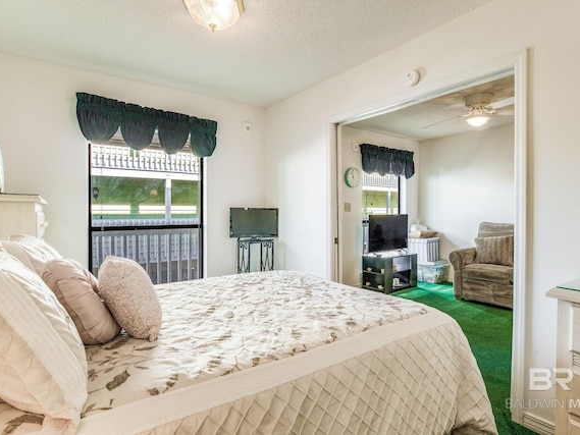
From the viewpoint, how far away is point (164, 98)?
11.8ft

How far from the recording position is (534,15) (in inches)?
70.0

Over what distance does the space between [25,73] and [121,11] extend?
1.41m

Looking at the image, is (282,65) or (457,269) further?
(457,269)

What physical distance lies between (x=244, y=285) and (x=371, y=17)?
81.5 inches

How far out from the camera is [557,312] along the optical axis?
60.3 inches

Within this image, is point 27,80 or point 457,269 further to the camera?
point 457,269

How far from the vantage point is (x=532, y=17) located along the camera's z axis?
5.86ft

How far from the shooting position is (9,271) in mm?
901

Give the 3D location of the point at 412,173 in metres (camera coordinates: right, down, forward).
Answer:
(2.23, -0.80, 5.70)

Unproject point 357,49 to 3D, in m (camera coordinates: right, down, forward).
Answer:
(0.57, -1.42, 2.66)

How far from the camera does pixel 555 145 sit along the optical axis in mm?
1699

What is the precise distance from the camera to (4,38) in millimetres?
2603

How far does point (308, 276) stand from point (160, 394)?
1.62 metres

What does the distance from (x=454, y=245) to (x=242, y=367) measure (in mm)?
5310

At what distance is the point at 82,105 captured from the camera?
121 inches

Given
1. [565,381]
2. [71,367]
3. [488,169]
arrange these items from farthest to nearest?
[488,169], [565,381], [71,367]

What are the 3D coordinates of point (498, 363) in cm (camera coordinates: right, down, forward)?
(167, 116, 247)

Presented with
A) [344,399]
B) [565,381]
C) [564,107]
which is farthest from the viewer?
[564,107]

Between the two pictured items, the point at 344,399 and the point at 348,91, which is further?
the point at 348,91

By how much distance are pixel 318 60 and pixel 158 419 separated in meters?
2.87

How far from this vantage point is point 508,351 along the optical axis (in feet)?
8.74

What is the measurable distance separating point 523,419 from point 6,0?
4.10 metres
